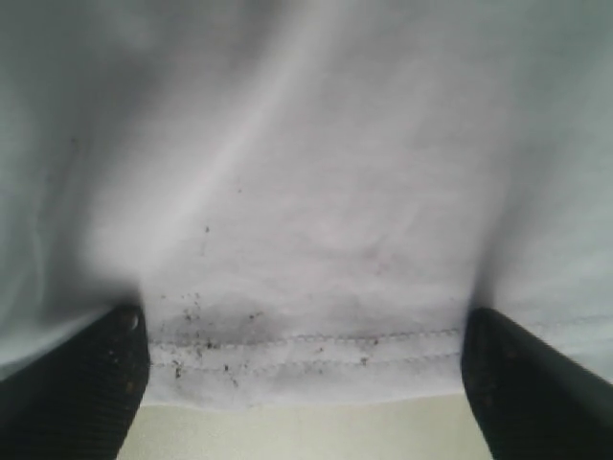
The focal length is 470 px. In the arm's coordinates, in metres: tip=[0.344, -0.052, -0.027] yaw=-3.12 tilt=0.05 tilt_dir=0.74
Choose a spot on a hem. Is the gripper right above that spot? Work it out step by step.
Hem: at (316, 350)
Spot straight below the gripper: (302, 336)
Error right in the picture ~ 0.003 m
Error up in the picture ~ 0.001 m
Picture right, in the arm's axes = (cos(yaw), sin(yaw)) = (cos(-3.12), sin(-3.12)) = (-1.000, -0.022)
Picture up, in the arm's axes = (-sin(yaw), cos(yaw)) = (0.022, -1.000)
Move = error right * picture right + error up * picture up = 0.003 * (-1.000, -0.022) + 0.001 * (0.022, -1.000) = (-0.003, -0.001) m
Target = tip + move = (0.344, -0.052) + (-0.003, -0.001) = (0.341, -0.053) m
Distance to move = sqrt((-0.003)**2 + (-0.001)**2) = 0.003 m
Lined up (within 0.02 m)? 0.003 < 0.02, so yes
